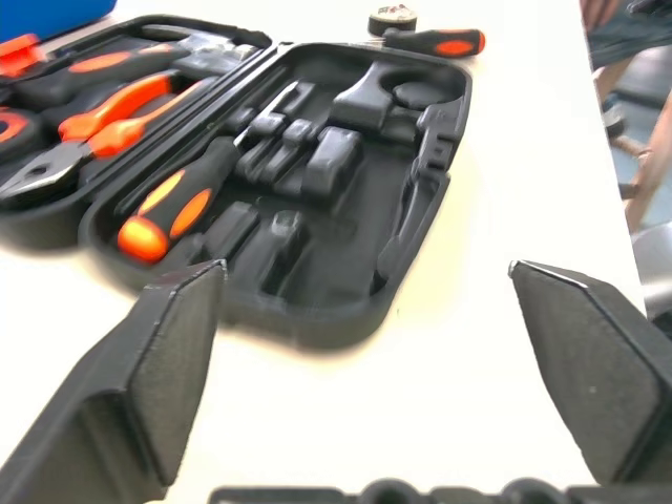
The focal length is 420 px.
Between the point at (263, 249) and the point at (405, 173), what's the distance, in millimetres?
Somewhere around 105 mm.
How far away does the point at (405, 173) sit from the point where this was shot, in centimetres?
24.2 cm, roughly.
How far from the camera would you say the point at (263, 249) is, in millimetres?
Its depth is about 181 mm.
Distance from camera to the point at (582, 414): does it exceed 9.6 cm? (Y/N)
N
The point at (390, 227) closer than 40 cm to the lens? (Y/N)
Y
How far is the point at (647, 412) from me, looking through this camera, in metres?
Depth: 0.060 m.
